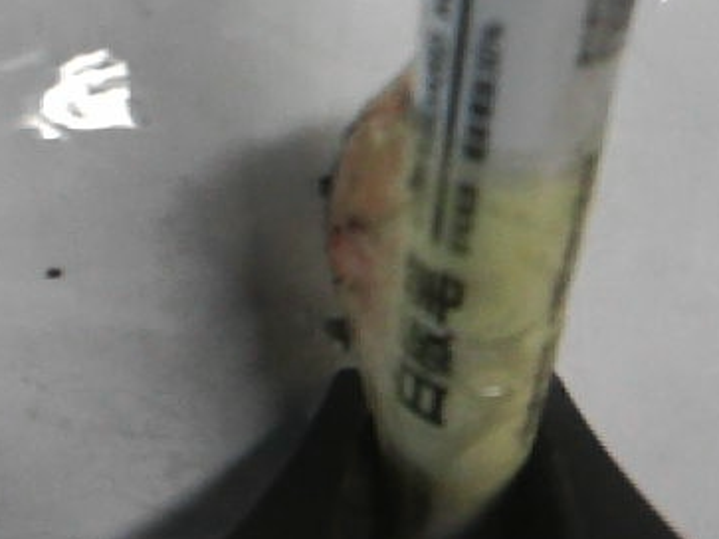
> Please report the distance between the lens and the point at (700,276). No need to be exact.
16 cm
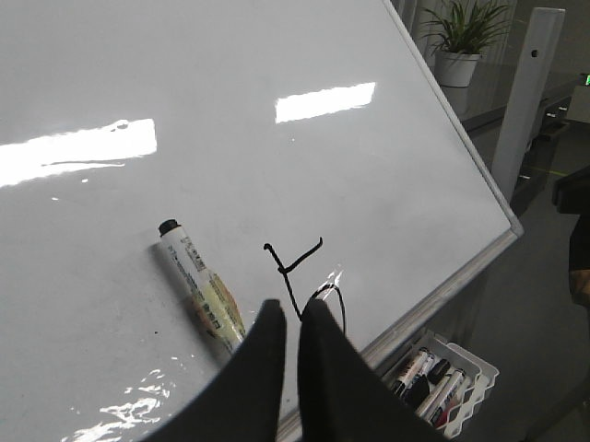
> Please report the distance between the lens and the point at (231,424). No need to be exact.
6 cm
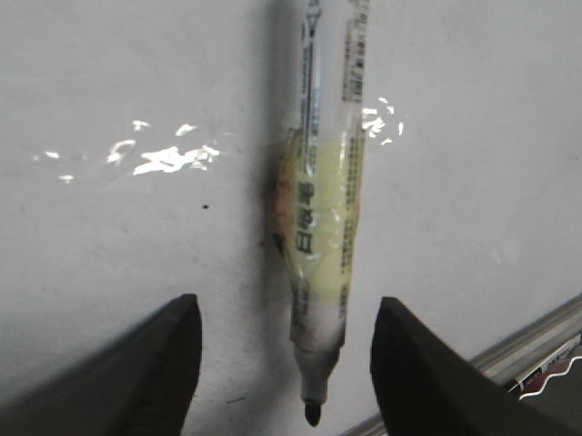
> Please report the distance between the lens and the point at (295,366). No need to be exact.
15 cm
